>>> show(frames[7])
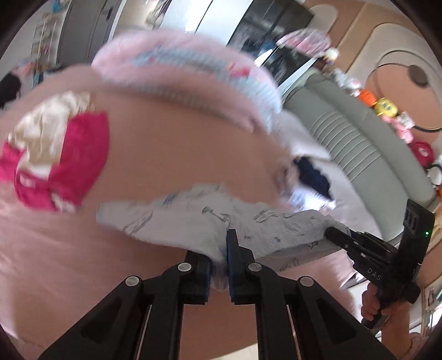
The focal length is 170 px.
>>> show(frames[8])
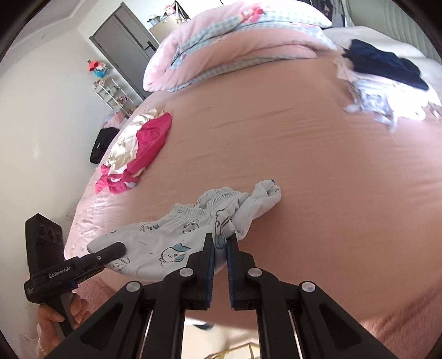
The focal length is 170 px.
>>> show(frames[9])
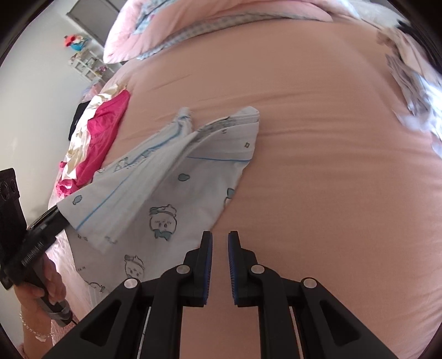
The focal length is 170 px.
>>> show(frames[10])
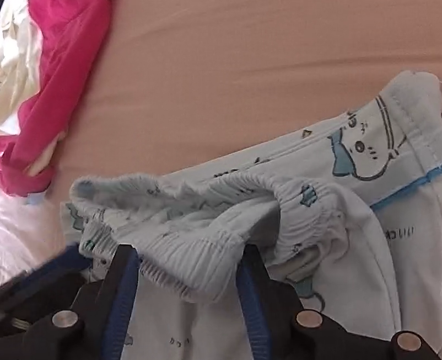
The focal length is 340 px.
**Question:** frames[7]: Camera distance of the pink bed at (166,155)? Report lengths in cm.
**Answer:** 44.7

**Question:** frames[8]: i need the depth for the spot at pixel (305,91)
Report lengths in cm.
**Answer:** 38.2

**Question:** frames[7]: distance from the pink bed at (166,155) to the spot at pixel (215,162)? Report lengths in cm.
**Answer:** 15.0

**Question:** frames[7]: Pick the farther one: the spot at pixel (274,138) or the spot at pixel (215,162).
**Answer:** spot at pixel (274,138)

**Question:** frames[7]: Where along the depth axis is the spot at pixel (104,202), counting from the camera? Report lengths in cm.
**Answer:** 28.0

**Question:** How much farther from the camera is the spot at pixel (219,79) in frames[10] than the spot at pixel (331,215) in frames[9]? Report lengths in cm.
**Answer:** 7.9

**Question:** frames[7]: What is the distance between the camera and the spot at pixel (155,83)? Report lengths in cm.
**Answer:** 57.7

